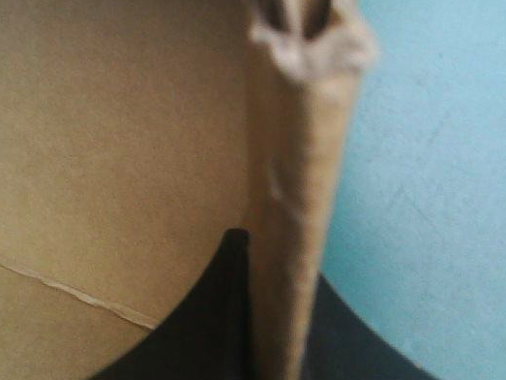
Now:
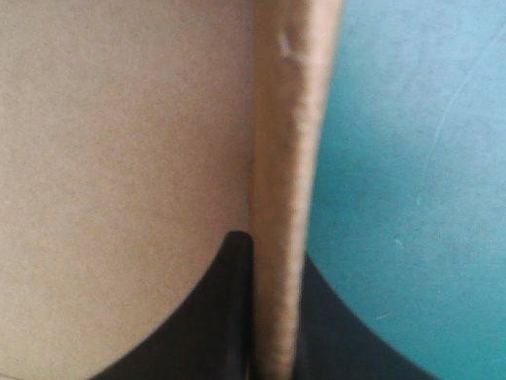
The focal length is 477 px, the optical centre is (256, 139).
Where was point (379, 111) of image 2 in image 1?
[498, 253]
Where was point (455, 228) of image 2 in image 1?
out of view
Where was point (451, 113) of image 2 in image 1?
out of view
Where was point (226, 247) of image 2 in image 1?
on the gripper
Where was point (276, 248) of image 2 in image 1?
on the gripper
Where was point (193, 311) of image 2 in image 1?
on the gripper
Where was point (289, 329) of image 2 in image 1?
on the gripper
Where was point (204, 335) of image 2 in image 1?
on the gripper
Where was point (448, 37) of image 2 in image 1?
out of view
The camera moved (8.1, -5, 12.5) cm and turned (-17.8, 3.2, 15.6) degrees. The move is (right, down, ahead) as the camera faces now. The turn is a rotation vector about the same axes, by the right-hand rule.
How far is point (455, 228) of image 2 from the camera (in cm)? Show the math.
In image 1: out of view, so can't triangulate
Estimated depth ≈ 16.0 cm
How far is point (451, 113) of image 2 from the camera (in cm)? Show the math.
In image 1: out of view, so can't triangulate
Estimated depth ≈ 15.3 cm
